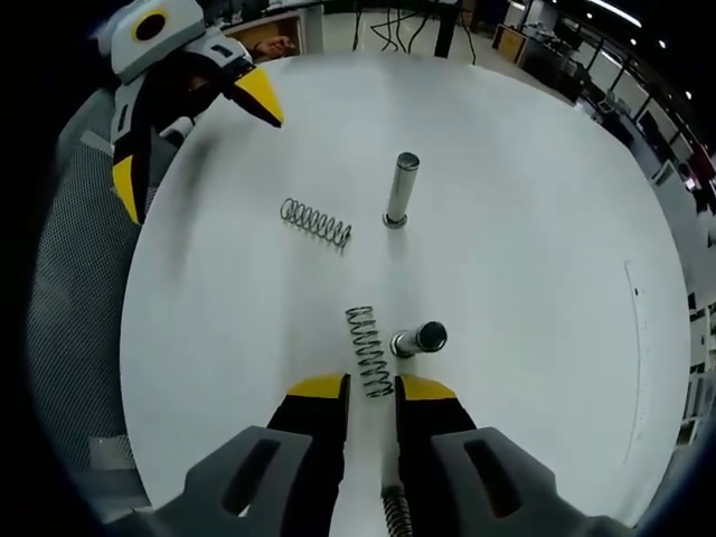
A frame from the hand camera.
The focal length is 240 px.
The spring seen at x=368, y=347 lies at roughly 13.4 centimeters from the camera.
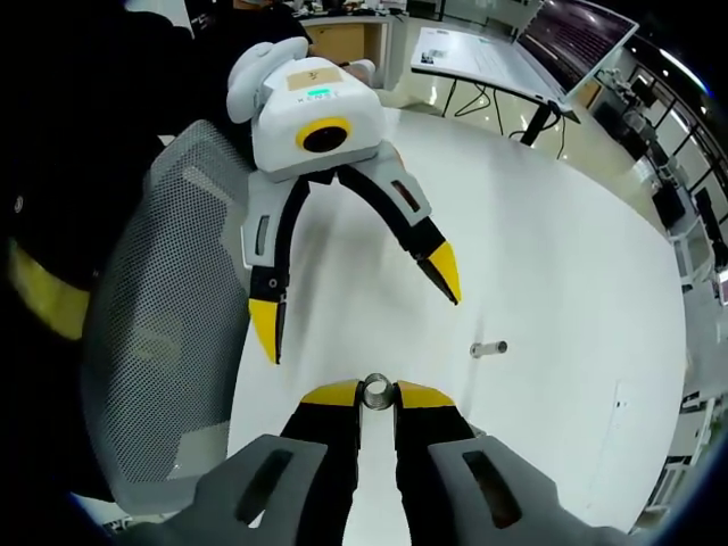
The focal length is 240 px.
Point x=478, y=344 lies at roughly 24.3 centimeters from the camera.
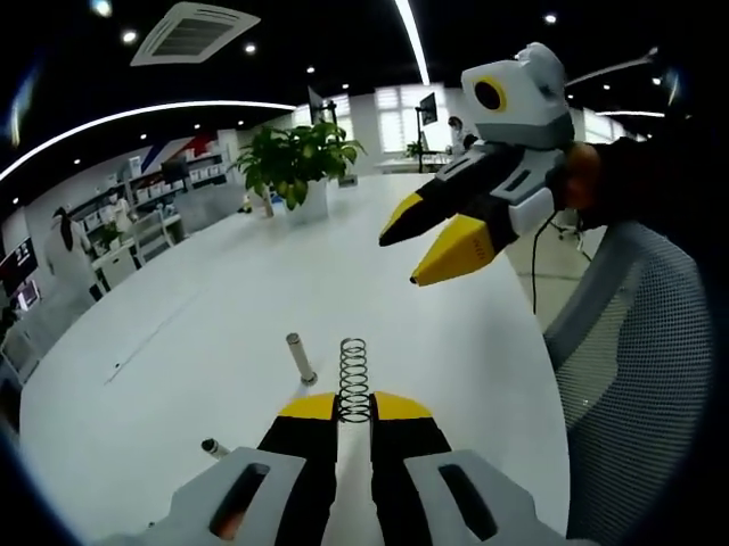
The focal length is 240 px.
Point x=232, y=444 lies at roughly 15.5 centimeters from the camera.
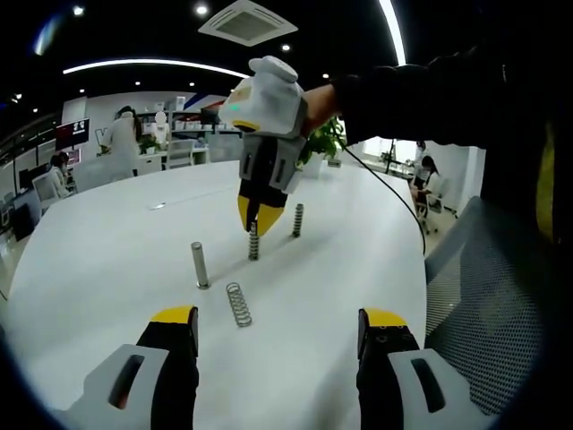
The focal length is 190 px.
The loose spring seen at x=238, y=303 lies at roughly 18.6 centimeters from the camera.
